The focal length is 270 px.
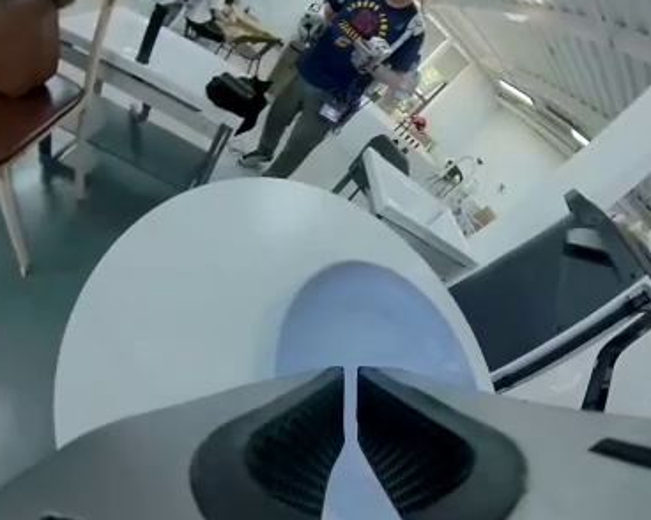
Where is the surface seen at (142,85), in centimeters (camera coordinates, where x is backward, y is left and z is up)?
(-59.2, 53.1, 48.0)

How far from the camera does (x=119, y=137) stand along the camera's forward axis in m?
0.804

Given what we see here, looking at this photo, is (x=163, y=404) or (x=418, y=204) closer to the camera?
(x=163, y=404)

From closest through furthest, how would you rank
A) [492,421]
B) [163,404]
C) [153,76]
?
[492,421]
[163,404]
[153,76]

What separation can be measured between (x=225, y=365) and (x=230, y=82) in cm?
79.5

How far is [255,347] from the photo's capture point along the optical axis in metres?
0.206

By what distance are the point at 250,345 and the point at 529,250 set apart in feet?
2.712

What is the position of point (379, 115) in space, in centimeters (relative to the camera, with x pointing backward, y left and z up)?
(-305.8, -67.1, 183.5)

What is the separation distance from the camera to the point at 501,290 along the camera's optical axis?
0.720 metres

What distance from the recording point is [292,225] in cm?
30.2

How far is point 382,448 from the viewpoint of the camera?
3.62 inches

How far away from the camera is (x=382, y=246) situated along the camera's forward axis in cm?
40.2

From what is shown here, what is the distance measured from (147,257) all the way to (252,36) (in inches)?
112.86

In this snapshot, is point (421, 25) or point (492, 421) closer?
point (492, 421)

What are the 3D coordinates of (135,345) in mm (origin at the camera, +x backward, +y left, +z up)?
(-153, 123, -57)

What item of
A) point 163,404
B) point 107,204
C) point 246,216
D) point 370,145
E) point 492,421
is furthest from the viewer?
point 370,145

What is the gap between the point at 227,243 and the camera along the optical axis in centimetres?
23.7

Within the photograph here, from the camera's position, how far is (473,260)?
1207mm

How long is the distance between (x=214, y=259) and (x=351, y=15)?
1321mm

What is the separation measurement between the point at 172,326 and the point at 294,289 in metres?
0.116

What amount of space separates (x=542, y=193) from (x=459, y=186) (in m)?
4.157

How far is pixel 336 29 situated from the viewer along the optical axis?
98.1cm
